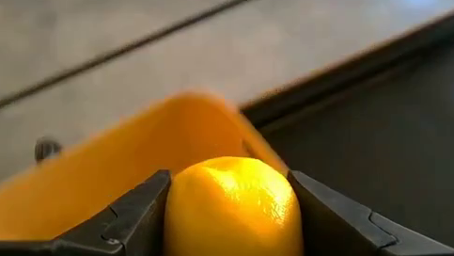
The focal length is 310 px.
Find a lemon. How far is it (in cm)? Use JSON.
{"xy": [232, 222], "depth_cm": 8.2}
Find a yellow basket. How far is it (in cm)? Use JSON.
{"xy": [83, 170], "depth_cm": 20.8}
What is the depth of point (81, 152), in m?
0.20
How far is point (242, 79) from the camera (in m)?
1.36
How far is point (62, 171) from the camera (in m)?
0.20
